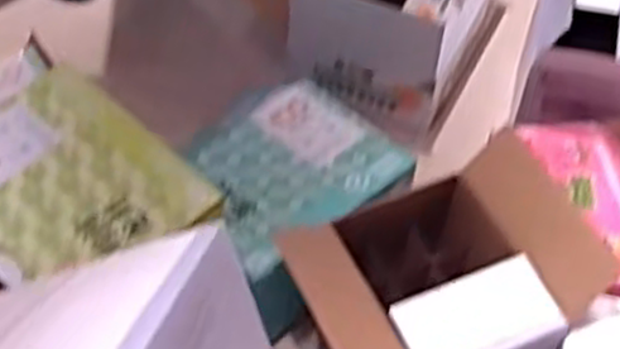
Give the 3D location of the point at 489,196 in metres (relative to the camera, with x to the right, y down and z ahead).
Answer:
(0.268, 0.033, 1.431)

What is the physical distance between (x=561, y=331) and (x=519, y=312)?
62 millimetres

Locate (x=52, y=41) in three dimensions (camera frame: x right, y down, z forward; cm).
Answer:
(-64.0, -33.2, 224.4)

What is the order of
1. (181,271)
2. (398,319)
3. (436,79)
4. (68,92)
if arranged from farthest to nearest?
(436,79) > (68,92) > (398,319) > (181,271)

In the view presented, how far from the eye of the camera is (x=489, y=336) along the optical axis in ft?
4.246

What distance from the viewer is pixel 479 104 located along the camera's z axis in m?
1.972

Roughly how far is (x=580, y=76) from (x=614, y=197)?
245 millimetres

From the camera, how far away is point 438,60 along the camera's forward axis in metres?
1.747

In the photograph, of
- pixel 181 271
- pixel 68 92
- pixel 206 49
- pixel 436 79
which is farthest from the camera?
pixel 206 49

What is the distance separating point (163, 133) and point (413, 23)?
654 mm

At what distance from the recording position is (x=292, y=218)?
1.473 meters

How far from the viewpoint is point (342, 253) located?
1.349m

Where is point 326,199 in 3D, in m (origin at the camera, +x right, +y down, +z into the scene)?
(0.026, 0.041, 1.534)

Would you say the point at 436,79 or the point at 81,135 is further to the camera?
the point at 436,79

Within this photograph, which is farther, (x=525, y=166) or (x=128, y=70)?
(x=128, y=70)

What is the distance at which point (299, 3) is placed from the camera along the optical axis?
5.989ft

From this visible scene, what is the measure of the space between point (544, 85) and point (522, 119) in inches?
2.96

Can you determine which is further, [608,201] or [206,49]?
[206,49]

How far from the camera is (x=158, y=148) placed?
4.425 ft

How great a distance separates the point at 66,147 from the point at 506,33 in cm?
113.2

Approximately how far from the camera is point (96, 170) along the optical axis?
4.360 feet

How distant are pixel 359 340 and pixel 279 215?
320 mm

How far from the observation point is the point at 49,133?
1388 mm
